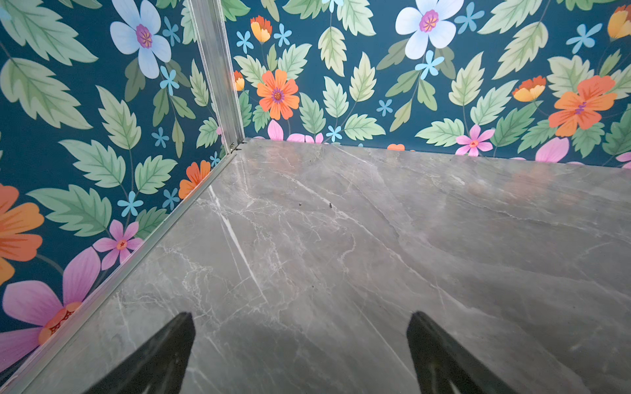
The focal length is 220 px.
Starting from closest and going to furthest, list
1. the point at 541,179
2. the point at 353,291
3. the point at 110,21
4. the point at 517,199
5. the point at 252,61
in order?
the point at 353,291, the point at 110,21, the point at 517,199, the point at 541,179, the point at 252,61

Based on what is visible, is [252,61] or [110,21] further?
[252,61]

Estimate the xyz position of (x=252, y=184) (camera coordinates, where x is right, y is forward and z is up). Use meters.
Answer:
(-0.076, 0.334, 0.023)

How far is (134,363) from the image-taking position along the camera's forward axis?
6.8 centimetres

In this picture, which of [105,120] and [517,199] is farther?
[517,199]

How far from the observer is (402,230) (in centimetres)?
25.7

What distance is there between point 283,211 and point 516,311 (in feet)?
0.790

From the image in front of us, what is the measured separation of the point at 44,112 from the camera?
0.688ft

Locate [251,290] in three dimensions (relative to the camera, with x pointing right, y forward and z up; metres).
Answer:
(-0.048, 0.207, -0.079)

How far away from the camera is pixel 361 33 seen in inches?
13.89

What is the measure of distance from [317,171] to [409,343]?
28.1 cm

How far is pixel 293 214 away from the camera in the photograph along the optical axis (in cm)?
28.2

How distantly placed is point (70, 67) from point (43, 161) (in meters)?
0.093

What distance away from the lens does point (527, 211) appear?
27.5cm

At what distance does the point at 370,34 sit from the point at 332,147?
0.176 meters

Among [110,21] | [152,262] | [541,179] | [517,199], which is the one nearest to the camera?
[152,262]

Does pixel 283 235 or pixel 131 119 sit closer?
pixel 283 235

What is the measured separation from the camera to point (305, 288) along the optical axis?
0.206 meters

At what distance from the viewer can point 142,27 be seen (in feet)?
0.953

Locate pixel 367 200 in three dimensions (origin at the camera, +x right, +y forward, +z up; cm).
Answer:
(8.8, 29.9, 0.0)

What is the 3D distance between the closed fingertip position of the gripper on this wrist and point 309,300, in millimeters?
109

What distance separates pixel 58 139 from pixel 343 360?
32.9 centimetres

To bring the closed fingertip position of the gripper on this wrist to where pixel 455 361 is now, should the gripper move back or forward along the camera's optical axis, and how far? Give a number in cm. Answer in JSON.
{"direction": "back", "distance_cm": 2.7}

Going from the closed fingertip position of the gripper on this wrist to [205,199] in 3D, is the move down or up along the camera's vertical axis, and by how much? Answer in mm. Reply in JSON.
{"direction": "up", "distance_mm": 52}

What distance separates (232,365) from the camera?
163 millimetres

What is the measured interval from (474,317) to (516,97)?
14.14 inches

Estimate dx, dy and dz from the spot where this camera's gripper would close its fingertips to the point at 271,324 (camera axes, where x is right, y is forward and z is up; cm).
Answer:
(-2.5, 9.0, -4.6)
